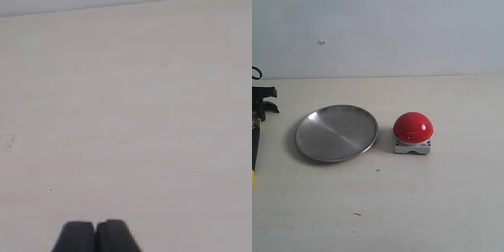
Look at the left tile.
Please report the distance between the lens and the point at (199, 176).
The point at (199, 176) sits about 41.0 cm away.

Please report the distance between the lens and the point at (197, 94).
The point at (197, 94) sits about 50.2 cm away.

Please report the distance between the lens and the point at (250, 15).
The point at (250, 15) sits about 62.7 cm away.

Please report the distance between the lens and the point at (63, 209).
The point at (63, 209) sits about 39.5 cm away.

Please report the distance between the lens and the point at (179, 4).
The point at (179, 4) sits about 67.4 cm away.

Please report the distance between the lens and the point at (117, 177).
The point at (117, 177) sits about 41.7 cm away.

